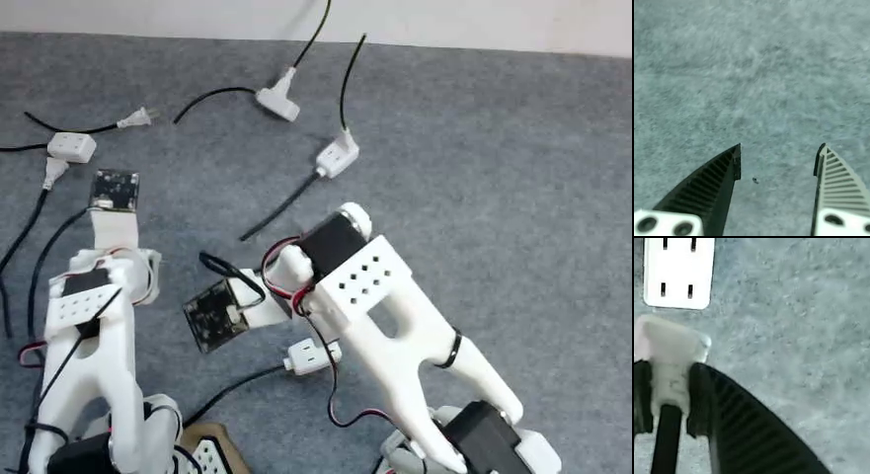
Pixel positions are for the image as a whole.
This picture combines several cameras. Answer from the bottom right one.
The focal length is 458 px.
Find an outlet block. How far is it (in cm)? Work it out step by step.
Location: (679, 250)
Edge pixels: (644, 240), (714, 243)
Size in the image = sqrt((714 - 644)**2 + (243 - 240)**2) = 70 px
True size ~ 3.0 cm
Depth = focal length * true size / size in the image = 458 * 3.0 / 70 = 19.6 cm
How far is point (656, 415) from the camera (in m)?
0.12
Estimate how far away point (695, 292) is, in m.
0.20
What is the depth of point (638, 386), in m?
0.11
